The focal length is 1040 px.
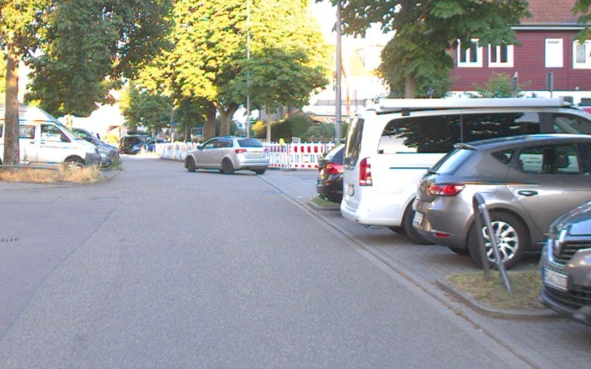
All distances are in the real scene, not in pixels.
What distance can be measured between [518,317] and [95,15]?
24936 millimetres

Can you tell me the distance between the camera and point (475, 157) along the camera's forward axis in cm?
1211

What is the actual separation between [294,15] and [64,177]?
34.6 metres

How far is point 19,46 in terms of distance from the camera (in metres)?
34.2

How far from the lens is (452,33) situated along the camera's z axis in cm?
2159

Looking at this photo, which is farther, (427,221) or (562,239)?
(427,221)

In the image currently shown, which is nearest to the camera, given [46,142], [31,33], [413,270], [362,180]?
[413,270]

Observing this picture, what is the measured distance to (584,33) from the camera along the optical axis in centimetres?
1053

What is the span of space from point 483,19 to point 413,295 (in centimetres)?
1230

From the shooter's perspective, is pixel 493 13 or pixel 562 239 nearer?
pixel 562 239

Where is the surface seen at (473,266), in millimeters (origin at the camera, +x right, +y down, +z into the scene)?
(2038, 895, 12192)

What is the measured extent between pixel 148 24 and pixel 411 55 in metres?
17.2

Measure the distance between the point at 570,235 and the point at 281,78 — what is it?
44576 mm

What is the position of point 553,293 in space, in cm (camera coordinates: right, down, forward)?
(193, 78, 803)

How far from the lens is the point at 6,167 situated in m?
34.0

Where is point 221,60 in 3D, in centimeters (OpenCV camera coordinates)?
(-472, -754, 6582)

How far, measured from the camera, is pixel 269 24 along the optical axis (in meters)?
54.0

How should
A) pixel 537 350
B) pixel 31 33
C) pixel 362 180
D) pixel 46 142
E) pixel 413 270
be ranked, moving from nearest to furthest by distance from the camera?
pixel 537 350
pixel 413 270
pixel 362 180
pixel 31 33
pixel 46 142

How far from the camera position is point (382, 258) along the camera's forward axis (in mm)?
13360

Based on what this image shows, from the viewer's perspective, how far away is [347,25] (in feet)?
80.6

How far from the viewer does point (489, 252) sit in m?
10.6

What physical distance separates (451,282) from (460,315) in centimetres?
130

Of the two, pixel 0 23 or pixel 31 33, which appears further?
pixel 31 33
